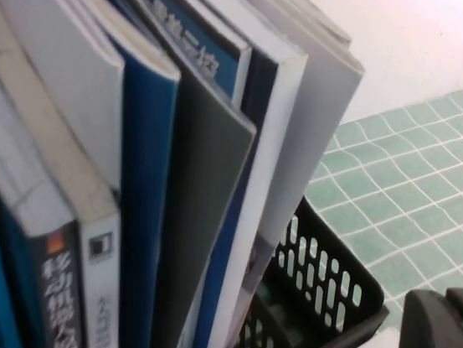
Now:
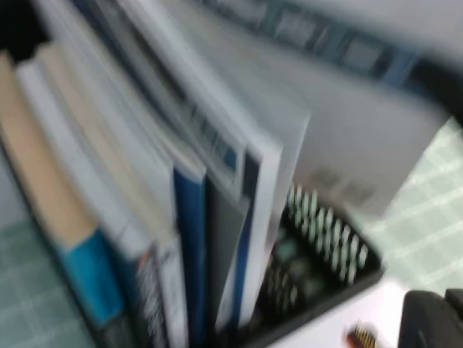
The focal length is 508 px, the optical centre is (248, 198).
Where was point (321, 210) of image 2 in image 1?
[303, 240]
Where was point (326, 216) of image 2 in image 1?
[308, 244]
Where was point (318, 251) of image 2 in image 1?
[298, 288]
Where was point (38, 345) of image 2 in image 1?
out of view
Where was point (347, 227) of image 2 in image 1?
[334, 256]
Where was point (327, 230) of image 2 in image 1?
[310, 264]
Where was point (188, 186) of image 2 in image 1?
[150, 110]
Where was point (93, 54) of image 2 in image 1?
out of view
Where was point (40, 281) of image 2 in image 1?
out of view
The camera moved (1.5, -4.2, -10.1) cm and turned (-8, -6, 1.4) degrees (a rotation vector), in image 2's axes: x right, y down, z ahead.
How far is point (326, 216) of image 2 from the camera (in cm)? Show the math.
Match in image 1: (308, 244)
Lens distortion: small
With the camera's turn undone = (308, 244) rotated by (8, 6, -1.4) degrees = (363, 171)
Parallax in y = 171 - 216 = -45 px
Pixels from centre = 171 - 198 = -27 px
Depth = (focal length * move down - pixels from centre * move ahead) / parallax = (508 * (-4.2) - (-27) * (-10.1)) / (-45) = (-2133.6 - 272.7) / (-45) = -2406.3 / (-45) = 53.5 cm
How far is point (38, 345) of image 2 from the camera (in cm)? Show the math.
Match in image 1: out of view, so can't triangulate
Depth by eye ~ 48.6 cm
